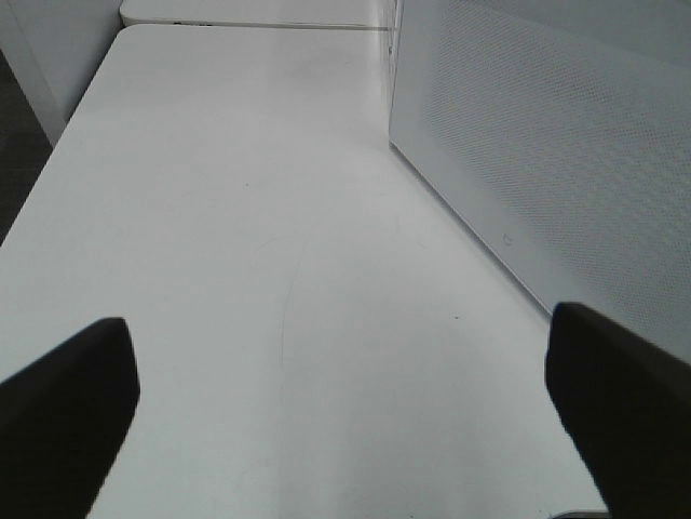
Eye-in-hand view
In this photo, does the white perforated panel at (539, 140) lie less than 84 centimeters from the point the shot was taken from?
yes

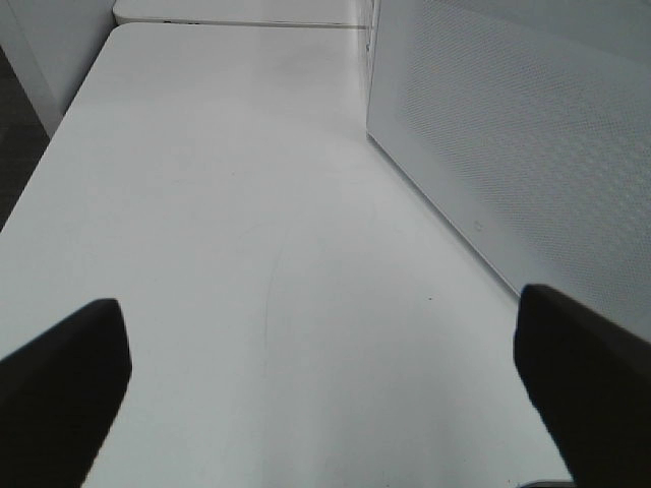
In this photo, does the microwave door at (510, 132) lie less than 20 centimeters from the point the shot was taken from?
no

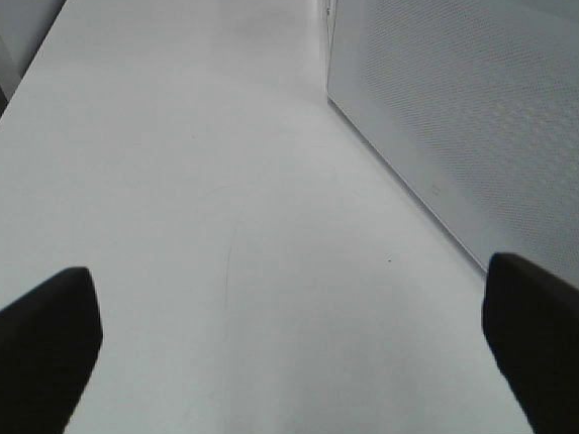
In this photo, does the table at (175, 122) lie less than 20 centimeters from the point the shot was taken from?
no

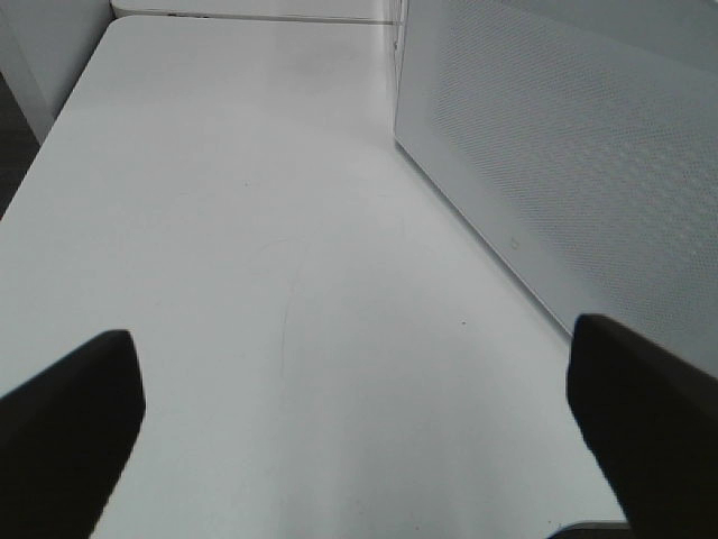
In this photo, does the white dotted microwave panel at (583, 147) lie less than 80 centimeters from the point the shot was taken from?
yes

